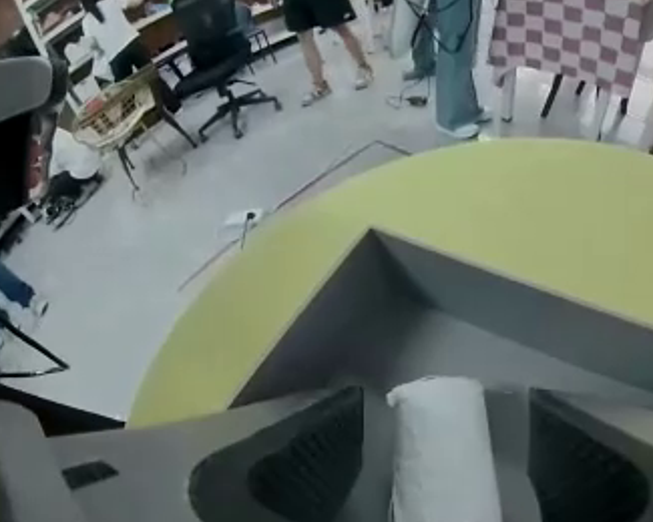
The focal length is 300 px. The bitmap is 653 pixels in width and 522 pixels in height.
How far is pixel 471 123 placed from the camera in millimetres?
1385

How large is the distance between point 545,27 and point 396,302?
4.891ft

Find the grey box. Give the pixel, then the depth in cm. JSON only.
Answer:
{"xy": [400, 304], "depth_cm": 18.5}

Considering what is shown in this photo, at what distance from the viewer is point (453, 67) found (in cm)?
115.2

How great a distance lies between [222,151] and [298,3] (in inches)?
44.79

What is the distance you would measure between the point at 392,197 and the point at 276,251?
0.103m

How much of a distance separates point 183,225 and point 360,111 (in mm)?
1299

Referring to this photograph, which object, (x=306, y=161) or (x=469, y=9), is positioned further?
(x=306, y=161)

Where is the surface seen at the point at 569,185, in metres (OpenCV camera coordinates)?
(0.188, -0.061, 0.182)

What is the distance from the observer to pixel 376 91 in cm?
207.8

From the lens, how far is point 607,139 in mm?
1060

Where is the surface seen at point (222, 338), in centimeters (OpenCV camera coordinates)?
(-7.4, 5.3, 22.2)

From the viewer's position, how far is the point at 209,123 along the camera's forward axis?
2.386m

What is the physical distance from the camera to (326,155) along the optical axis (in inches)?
67.53

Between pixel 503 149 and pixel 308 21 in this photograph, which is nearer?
pixel 503 149

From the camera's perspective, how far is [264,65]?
3.460m

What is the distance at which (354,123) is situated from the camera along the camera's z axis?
1857 millimetres

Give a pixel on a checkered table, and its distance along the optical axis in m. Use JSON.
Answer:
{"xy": [571, 13], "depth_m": 0.712}

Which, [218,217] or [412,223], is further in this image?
[218,217]
